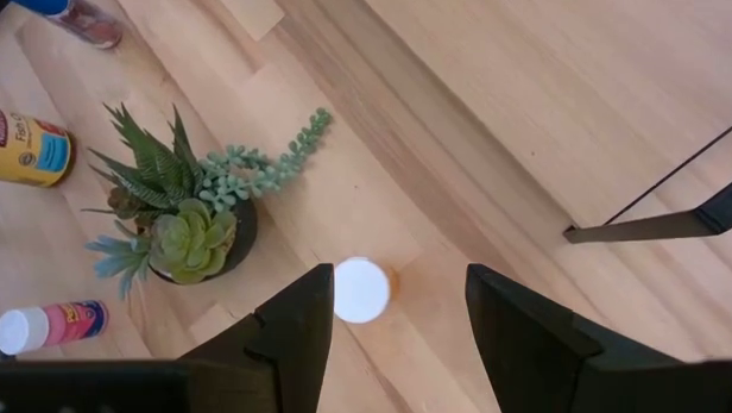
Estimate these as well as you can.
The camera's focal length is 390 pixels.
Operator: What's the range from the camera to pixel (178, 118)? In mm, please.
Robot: 310 millimeters.
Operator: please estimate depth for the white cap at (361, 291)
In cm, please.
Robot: That's 26.8 centimeters.
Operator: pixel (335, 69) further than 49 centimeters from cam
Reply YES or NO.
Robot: NO.
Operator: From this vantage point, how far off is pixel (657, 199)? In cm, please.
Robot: Estimated at 28.6 centimeters.
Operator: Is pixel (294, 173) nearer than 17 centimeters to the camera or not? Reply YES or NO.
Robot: NO.
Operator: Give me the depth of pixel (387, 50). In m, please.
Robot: About 0.358 meters.
